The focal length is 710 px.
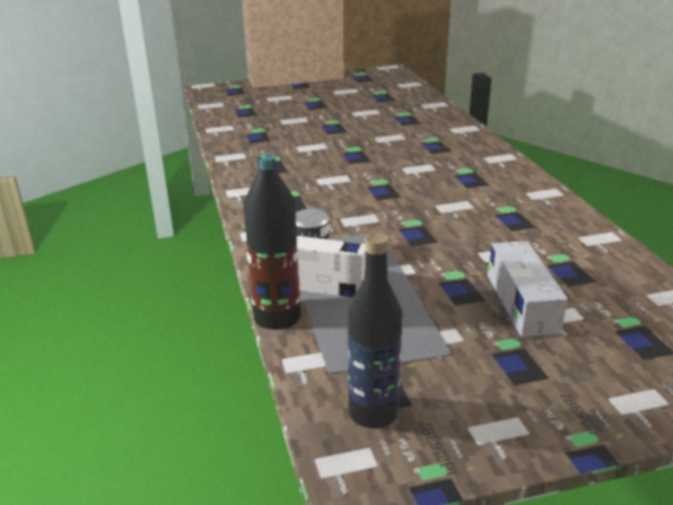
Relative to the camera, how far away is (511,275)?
1267 mm

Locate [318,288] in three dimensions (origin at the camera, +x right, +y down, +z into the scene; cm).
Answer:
(-3.4, 6.9, 134.8)

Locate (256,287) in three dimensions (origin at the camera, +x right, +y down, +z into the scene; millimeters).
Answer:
(-138, 61, 1223)

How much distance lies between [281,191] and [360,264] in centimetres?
23.3

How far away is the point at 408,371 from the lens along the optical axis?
3.783 ft

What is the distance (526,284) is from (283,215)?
443mm

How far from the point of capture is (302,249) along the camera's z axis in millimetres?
1313

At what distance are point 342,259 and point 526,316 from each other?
33.9cm

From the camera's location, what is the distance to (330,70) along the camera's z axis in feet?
8.369

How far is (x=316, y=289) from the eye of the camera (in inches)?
53.18

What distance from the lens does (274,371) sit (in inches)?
45.53

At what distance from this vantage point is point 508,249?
1348 mm

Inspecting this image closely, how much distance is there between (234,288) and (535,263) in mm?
1585

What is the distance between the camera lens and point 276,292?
1.217 metres

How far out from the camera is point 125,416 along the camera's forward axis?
6.854 feet

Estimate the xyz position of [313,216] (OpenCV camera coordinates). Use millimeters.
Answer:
(-46, -71, 1391)
